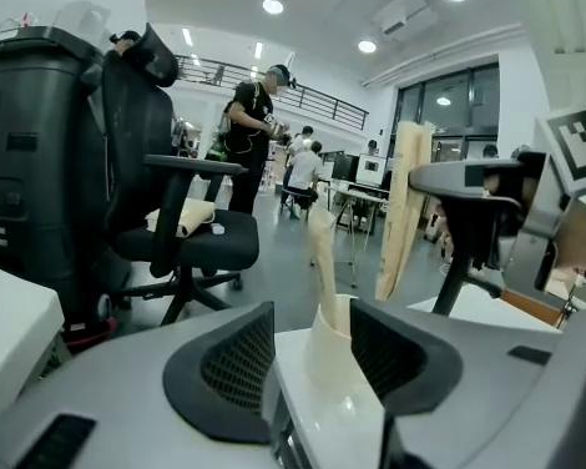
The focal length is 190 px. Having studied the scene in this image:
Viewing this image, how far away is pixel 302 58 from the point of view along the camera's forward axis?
4.654 metres

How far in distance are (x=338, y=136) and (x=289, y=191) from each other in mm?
4225

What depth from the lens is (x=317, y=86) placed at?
5.060 m

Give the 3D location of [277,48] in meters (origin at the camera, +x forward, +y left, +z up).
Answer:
(4.371, 0.671, 5.917)

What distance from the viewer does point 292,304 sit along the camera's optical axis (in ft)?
3.464

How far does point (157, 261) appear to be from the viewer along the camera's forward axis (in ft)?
1.582

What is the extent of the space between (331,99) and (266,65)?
2.453m

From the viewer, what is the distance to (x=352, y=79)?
200.10 inches

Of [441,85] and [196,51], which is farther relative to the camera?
[196,51]

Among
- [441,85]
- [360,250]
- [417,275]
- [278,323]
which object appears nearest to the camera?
[278,323]

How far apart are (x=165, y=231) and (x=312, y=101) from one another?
642.9cm

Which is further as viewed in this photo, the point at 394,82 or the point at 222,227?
the point at 394,82

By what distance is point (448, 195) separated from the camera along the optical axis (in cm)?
13.6

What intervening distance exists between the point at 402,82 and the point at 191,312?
7.128 m

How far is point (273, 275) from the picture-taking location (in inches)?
52.30

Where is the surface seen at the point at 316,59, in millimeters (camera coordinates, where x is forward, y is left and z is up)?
(4660, -631, 5781)

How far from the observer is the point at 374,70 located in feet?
15.195

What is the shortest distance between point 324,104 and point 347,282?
609.2cm

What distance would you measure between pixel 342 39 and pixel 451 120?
3.995 metres

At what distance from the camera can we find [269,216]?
289.4cm

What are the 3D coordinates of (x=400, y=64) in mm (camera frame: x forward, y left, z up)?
(3599, -3038, 4888)

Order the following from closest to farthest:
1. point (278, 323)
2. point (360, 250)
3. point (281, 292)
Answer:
point (278, 323) < point (281, 292) < point (360, 250)

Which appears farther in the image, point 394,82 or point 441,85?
point 394,82
